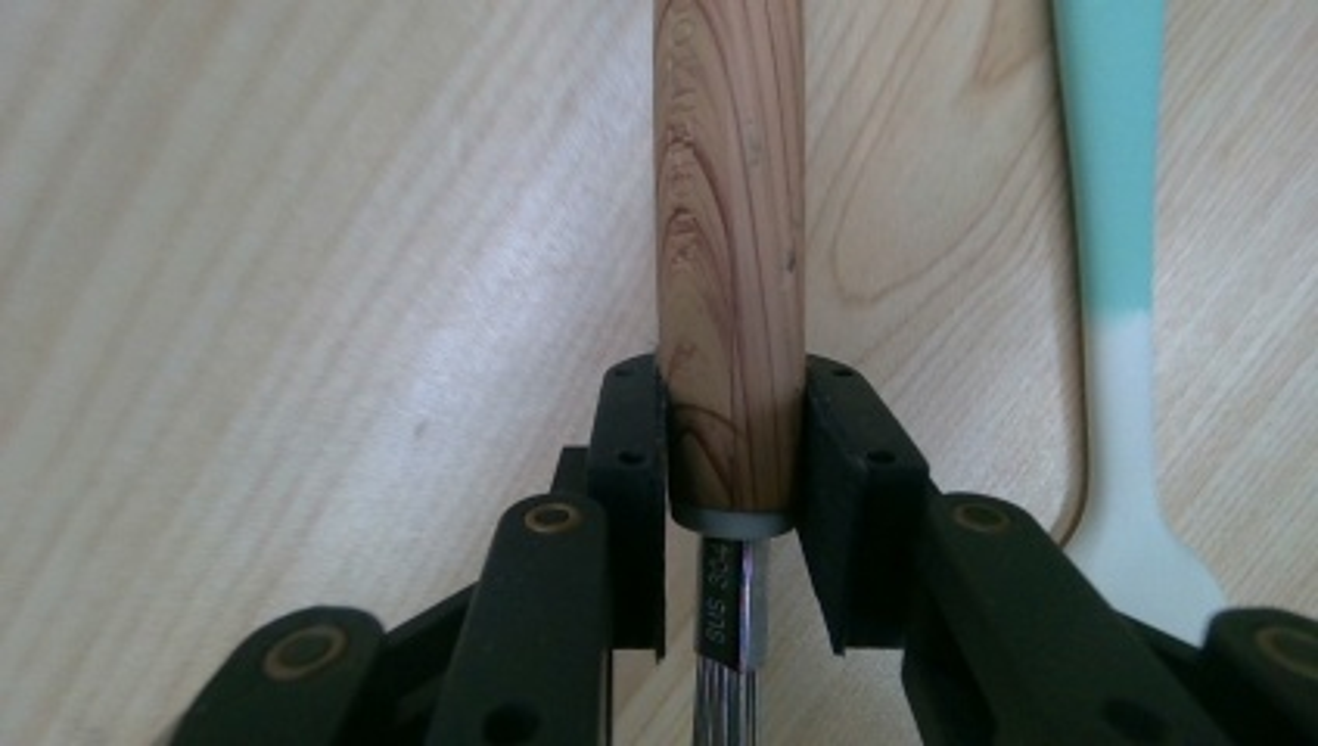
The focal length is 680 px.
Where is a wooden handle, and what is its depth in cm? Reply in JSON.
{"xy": [728, 371], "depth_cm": 8.6}
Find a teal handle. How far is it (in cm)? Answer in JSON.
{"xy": [1111, 29], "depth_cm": 10.5}
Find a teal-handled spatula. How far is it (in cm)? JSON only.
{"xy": [1151, 576], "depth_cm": 12.2}
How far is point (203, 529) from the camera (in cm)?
12.0
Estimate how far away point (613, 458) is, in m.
0.077
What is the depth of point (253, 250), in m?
0.114
